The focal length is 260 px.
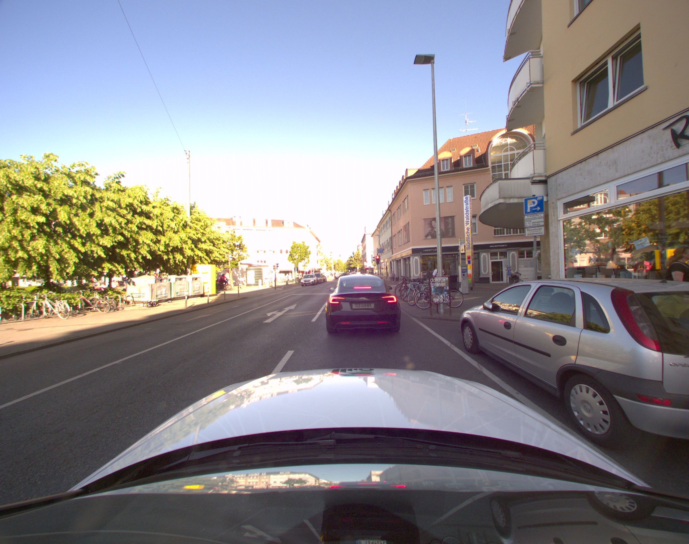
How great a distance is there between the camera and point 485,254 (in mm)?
24838

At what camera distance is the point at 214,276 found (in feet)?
66.5

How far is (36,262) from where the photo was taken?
10148 millimetres

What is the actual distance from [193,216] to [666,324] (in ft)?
76.8

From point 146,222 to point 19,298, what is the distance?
6.02m

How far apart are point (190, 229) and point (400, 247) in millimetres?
23648

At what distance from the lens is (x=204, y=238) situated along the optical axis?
20348 mm

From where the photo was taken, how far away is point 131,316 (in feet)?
35.3

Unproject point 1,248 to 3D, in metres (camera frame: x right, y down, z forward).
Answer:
(-12.36, -0.77, 9.15)

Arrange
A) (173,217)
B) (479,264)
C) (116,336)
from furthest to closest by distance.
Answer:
(479,264) > (173,217) > (116,336)

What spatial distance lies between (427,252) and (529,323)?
80.0 ft

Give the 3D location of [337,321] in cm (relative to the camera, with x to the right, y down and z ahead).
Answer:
(-27, 115, 586)

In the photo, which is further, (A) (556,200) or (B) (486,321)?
(A) (556,200)

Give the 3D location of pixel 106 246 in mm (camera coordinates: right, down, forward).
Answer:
(-12648, -1214, 13451)

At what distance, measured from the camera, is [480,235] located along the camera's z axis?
82.1ft

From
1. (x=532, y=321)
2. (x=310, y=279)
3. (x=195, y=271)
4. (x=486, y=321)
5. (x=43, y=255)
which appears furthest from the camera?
(x=310, y=279)

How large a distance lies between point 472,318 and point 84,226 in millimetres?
15572

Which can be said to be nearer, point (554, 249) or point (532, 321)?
point (532, 321)

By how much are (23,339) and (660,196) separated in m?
16.3

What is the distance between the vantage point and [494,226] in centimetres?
1360

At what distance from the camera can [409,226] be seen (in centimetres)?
2825

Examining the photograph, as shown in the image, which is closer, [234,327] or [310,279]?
[234,327]

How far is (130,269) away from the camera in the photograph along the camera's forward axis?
649 inches
